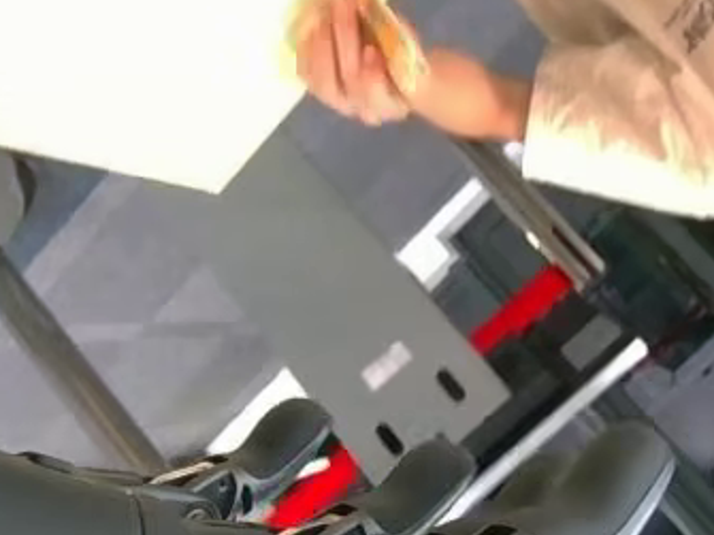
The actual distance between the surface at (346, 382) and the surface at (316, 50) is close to 54.2 cm.
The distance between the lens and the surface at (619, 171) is 88.3 cm.
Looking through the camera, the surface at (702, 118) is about 86.8 cm away.
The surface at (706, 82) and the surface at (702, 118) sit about 3.5 cm from each other.
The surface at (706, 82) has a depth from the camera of 86.8 cm.
